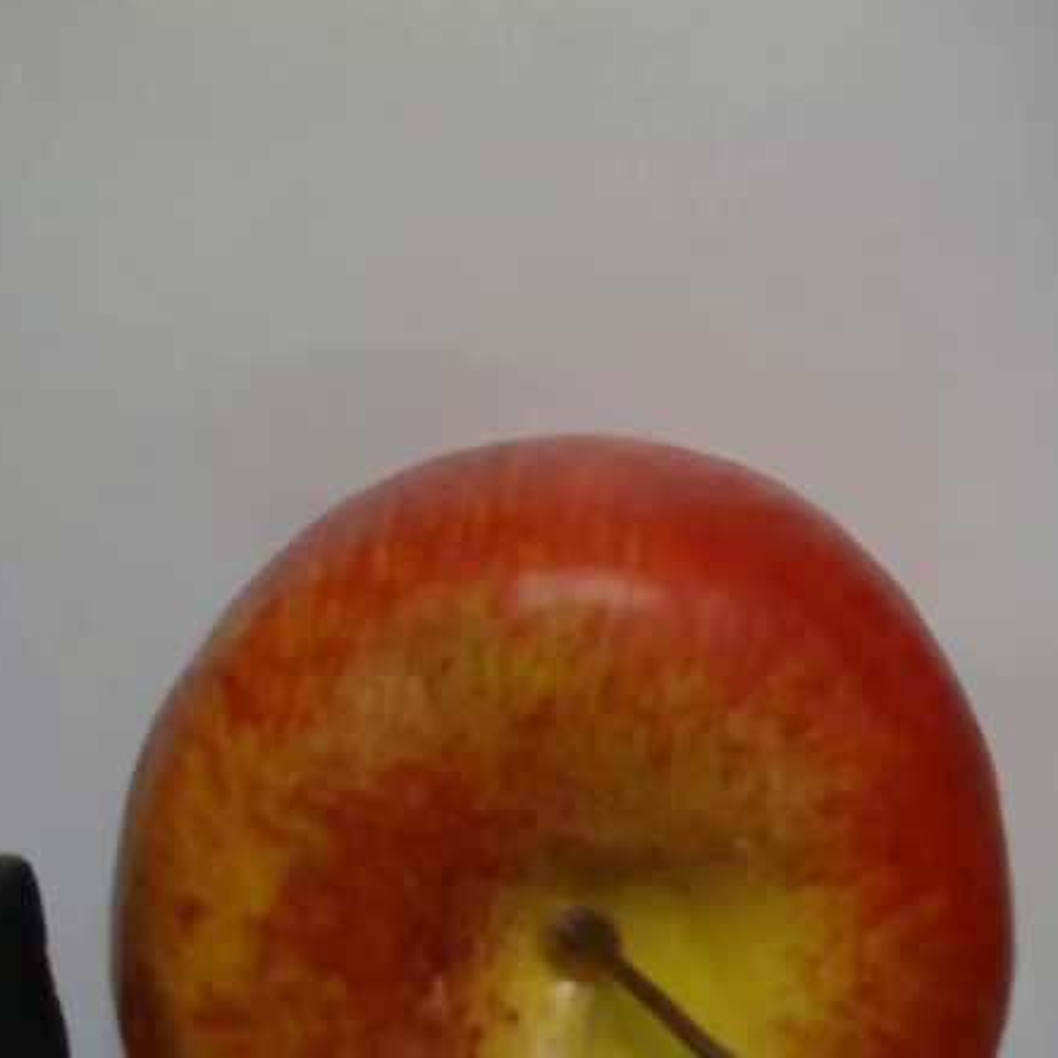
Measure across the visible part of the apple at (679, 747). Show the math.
Real size ≈ 6.9 cm
Edge pixels: (146, 747), (985, 747)
Apparent size = 985 − 146 = 839 px
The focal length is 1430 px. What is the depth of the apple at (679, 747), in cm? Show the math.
Depth = focal length × real size ÷ apparent size = 1430 × 6.9 ÷ 839 = 11.8 cm
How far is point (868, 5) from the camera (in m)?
0.166
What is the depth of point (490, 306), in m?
0.169
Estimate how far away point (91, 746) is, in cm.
17.5
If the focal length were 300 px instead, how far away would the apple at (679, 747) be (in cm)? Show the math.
Depth = focal length × real size ÷ apparent size = 300 × 6.9 ÷ 839 = 2.5 cm
